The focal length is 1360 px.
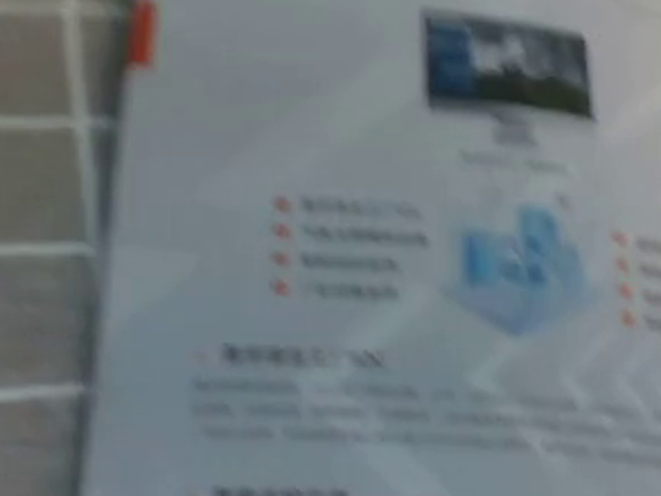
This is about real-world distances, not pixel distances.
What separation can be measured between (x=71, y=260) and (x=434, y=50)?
15.7cm

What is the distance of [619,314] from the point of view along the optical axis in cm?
43.5

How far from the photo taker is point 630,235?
17.85 inches

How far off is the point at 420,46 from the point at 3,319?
180 millimetres

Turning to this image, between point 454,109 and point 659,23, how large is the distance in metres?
0.107

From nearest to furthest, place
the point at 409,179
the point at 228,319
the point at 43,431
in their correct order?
the point at 43,431, the point at 228,319, the point at 409,179

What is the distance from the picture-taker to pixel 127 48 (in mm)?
418

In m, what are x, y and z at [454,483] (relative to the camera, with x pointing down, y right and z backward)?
(0.066, 0.035, -0.383)

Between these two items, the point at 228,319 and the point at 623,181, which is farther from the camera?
the point at 623,181

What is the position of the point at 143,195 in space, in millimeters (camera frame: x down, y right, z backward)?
(-15, -54, -394)

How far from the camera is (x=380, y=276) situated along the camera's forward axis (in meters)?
0.409

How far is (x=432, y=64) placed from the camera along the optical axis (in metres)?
0.461

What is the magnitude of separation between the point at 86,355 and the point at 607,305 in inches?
6.67

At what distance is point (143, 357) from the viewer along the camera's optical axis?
1.206ft

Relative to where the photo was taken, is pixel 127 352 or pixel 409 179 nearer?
pixel 127 352

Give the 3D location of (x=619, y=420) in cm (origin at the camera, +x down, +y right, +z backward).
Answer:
(5.2, 8.7, -41.4)

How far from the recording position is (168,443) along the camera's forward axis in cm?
35.8

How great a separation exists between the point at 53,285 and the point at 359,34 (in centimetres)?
14.7

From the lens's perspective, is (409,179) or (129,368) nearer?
(129,368)

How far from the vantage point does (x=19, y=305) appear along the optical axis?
0.363 meters

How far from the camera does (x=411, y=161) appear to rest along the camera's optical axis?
1.433 ft

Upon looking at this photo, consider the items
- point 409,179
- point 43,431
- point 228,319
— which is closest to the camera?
point 43,431
